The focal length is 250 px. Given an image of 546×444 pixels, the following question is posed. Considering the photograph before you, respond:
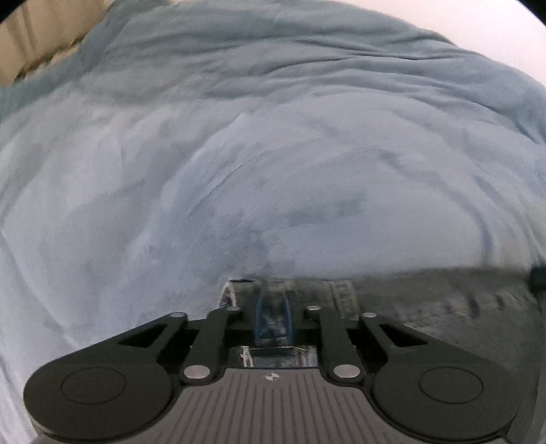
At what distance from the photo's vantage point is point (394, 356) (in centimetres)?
6.0

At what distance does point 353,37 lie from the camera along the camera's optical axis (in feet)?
1.407

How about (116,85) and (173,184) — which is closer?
(173,184)

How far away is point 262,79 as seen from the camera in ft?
1.420

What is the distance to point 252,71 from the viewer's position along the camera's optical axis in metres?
0.450

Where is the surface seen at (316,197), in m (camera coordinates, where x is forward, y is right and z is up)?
(0.198, 0.034, 0.030)

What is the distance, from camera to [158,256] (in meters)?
0.189

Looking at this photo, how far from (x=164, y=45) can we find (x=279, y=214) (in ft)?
2.295

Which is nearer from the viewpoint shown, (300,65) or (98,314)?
(98,314)

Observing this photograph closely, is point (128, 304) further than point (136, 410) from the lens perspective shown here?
Yes

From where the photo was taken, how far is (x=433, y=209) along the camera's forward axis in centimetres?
20.1

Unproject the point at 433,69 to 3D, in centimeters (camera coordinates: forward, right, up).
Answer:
(36.7, 33.7, 34.8)

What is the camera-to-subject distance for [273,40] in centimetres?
47.6

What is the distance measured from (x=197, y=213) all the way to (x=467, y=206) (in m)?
0.266

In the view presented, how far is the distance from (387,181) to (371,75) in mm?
318

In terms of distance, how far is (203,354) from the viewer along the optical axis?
0.065 metres

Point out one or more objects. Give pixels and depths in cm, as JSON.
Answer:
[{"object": "blue blanket", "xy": [273, 170], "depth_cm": 20.9}]

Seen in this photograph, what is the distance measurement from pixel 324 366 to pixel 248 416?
25mm
